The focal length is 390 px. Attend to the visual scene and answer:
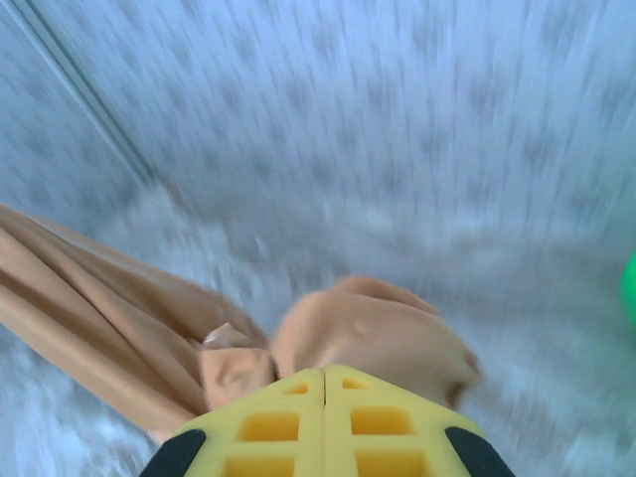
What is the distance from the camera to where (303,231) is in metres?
0.569

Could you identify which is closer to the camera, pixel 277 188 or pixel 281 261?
pixel 281 261

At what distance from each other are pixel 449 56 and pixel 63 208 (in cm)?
68.6

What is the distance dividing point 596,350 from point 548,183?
189 mm

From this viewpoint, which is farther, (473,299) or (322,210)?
(322,210)

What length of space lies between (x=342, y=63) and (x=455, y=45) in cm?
12.8

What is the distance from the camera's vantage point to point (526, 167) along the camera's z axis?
442 millimetres

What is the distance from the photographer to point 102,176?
754 millimetres

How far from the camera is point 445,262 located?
0.471 meters

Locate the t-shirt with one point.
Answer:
(368,333)

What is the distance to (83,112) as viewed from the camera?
70.1 cm

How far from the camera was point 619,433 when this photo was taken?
1.039 feet

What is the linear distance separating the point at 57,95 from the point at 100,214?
0.223 metres

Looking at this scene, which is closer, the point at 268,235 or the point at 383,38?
the point at 383,38

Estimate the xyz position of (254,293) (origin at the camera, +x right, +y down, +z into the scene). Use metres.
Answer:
(-0.085, 0.072, 0.514)

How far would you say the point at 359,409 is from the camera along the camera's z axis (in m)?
0.071

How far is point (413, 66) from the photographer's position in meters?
0.411

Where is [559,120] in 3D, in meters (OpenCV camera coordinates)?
(0.243, -0.119, 0.387)
